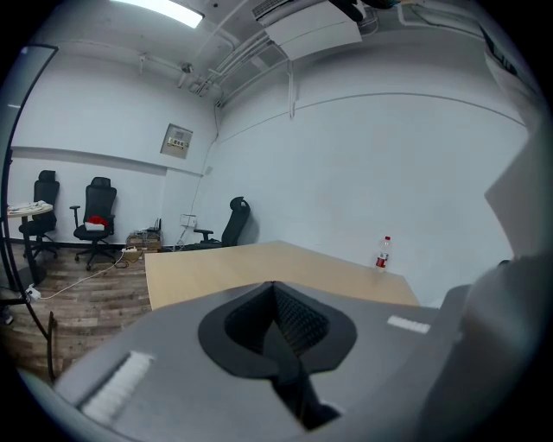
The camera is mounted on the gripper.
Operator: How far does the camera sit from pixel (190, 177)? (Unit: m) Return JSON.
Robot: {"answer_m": 2.256}
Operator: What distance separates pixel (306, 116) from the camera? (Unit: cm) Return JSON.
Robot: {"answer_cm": 113.3}
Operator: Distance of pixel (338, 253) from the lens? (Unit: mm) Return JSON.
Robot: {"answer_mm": 908}
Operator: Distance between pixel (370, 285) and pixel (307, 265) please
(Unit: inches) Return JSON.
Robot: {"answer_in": 13.3}
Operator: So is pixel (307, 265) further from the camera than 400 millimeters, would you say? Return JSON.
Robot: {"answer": true}
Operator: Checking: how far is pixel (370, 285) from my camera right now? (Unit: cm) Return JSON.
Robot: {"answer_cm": 50.1}
